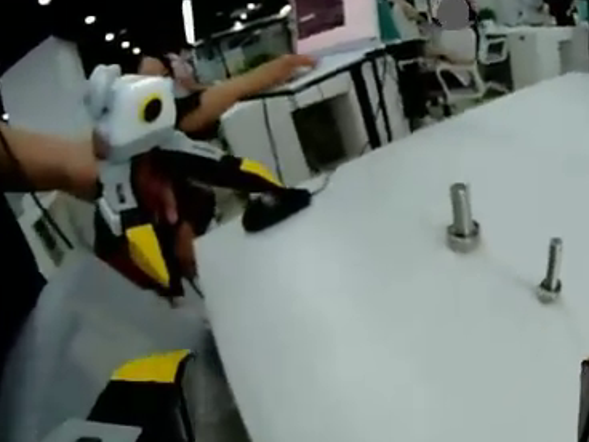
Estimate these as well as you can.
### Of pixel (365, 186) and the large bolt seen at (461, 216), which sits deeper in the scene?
pixel (365, 186)

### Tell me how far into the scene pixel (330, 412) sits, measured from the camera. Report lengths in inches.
8.7

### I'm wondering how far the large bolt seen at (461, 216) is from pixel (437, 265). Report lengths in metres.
0.053

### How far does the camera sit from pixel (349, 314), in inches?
11.7

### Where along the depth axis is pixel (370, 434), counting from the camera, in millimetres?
193

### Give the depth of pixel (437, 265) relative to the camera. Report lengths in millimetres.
308

